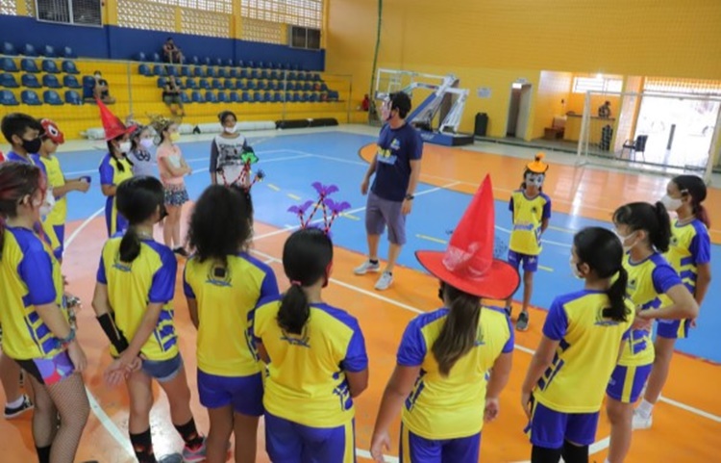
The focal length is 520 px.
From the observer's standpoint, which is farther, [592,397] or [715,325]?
[715,325]

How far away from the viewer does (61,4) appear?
17172 mm

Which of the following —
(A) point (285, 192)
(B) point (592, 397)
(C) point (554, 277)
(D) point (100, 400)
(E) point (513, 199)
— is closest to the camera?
(B) point (592, 397)

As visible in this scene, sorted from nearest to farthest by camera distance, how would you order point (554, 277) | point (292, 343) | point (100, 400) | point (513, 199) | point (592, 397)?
1. point (292, 343)
2. point (592, 397)
3. point (100, 400)
4. point (513, 199)
5. point (554, 277)

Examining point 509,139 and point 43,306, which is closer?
point 43,306

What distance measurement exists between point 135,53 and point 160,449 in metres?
19.1

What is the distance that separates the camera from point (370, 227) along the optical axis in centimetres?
637

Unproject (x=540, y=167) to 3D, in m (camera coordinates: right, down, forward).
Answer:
(1.69, -0.60, 4.83)

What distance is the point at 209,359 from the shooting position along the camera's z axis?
8.48 feet

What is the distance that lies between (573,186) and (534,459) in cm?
1133

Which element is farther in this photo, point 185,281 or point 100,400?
point 100,400

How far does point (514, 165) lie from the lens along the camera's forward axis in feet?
50.7

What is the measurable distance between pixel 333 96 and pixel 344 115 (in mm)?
967

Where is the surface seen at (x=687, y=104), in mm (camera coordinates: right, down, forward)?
(13330, -5168, 21047)

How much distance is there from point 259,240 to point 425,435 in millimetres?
5586

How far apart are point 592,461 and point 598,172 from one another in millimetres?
13550

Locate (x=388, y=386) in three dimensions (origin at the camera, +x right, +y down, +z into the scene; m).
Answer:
(0.12, 0.68, 2.26)

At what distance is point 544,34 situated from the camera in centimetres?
1989

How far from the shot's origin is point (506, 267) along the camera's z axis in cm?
226

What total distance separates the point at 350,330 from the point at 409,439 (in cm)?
62

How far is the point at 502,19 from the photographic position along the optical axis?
20.6 meters

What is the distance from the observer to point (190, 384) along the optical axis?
407 cm

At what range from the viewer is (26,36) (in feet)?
54.3
